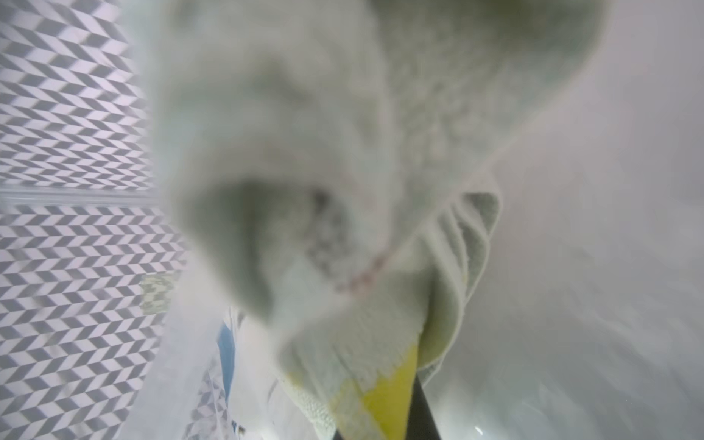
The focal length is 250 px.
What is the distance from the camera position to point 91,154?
0.545 m

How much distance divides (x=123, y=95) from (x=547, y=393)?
0.626m

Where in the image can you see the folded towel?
[381,168]

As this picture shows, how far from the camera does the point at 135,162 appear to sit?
60.2 cm

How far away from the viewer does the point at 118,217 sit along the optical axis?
0.684 m

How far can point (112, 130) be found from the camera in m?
0.503

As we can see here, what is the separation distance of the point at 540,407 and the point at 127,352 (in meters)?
0.805

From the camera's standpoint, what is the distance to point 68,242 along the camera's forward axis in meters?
0.608

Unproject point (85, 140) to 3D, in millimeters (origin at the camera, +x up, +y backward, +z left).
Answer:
(142, -509, 513)

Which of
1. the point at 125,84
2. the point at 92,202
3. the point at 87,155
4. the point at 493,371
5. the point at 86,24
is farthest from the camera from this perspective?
the point at 92,202

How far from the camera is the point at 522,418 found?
8.0cm

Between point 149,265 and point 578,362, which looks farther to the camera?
point 149,265

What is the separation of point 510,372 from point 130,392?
2.598ft

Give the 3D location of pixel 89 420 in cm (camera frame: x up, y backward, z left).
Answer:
(-37.6, -52.6, 52.8)

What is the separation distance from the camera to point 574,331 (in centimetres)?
6.7

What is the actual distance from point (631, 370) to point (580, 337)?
0.010 metres

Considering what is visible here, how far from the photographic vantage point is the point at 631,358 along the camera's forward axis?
58 mm

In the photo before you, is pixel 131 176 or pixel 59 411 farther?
pixel 131 176
